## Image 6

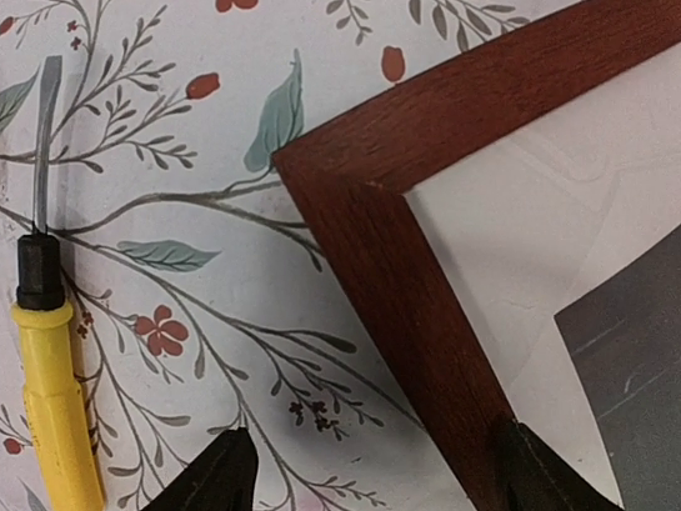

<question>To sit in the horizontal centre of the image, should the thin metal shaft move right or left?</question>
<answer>Right</answer>
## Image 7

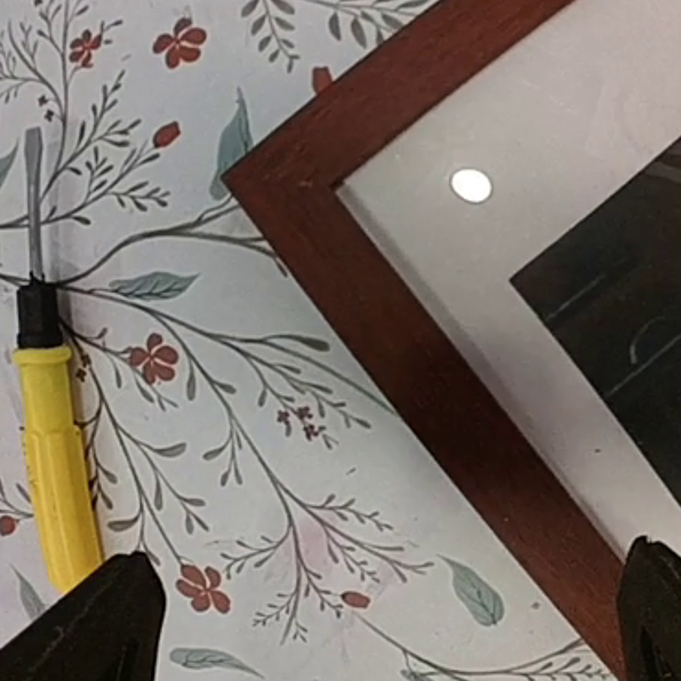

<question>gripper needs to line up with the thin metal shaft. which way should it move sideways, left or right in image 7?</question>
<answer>Left</answer>
